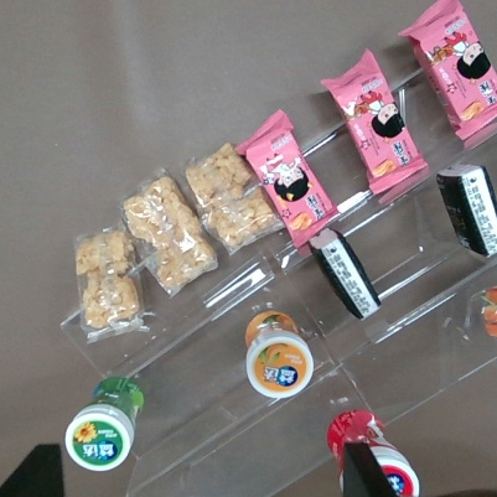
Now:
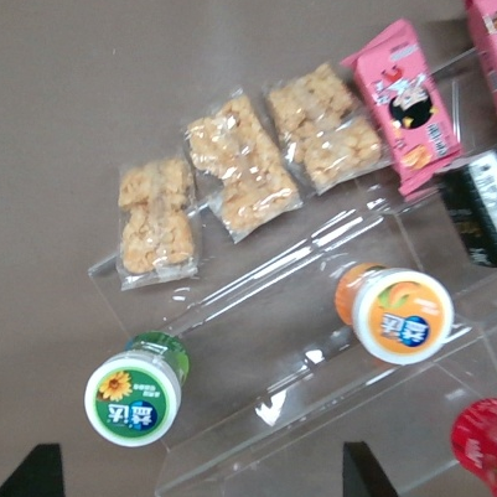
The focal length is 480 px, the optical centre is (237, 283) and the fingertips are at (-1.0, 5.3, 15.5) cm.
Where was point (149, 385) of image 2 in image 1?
[108, 430]
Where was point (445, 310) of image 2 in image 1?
[307, 359]
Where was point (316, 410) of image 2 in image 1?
[232, 428]
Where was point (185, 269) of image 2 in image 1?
[133, 322]
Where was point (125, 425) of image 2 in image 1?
[96, 457]
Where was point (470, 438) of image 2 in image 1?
[334, 441]
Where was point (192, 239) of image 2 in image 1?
[137, 296]
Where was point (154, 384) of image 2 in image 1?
[112, 429]
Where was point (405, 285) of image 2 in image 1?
[277, 346]
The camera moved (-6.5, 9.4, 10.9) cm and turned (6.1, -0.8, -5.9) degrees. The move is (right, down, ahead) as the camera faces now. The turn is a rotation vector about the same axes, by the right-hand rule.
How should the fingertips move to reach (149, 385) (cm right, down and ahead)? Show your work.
Match in image 1: (108, 430)
Lens distortion: small
With the camera's turn undone = (108, 430) rotated by (-6.1, 0.8, 5.9) degrees = (93, 473)
Parallax in y = 473 − 385 = 88 px
Pixels from centre = 473 − 283 = 190 px
Depth = (focal length × move down − pixels from centre × move ahead) / parallax = (480 × 9.4 − 190 × 10.9) / 88 = (4512 − 2071) / 88 = 2441 / 88 = 27.7 cm
Right of the camera = (x − centre x) × depth / focal length = (149 − 237) × 27.7 / 480 = -5.1 cm
Down from the camera = (y − centre y) × depth / focal length = (385 − 283) × 27.7 / 480 = 5.9 cm
Offset = (right, down, depth) − fingertips = (-5.1, 5.9, 27.7) − (-1.0, 5.3, 15.5) = (-4.1, 0.6, 12.2) cm
If I closed now, would that point be between the fingertips? no
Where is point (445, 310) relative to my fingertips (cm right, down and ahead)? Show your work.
Match in image 1: (307, 359)
Lens distortion: small
With the camera's turn undone = (307, 359) rotated by (-6.1, 0.8, 5.9) degrees = (305, 420)
Parallax in x = 305 − 445 = -140 px
Pixels from centre = 305 − 237 = 68 px
Depth = (focal length × move right − pixels from centre × move ahead) / parallax = (480 × (-6.5) − 68 × 10.9) / (-140) = (-3120 − 741.2) / (-140) = -3861.2 / (-140) = 27.6 cm
Right of the camera = (x − centre x) × depth / focal length = (445 − 237) × 27.6 / 480 = 12.0 cm
Down from the camera = (y − centre y) × depth / focal length = (310 − 283) × 27.6 / 480 = 1.6 cm
Offset = (right, down, depth) − fingertips = (12.0, 1.6, 27.6) − (-1.0, 5.3, 15.5) = (13.0, -3.7, 12.1) cm
If I closed now, would that point be between the fingertips? no
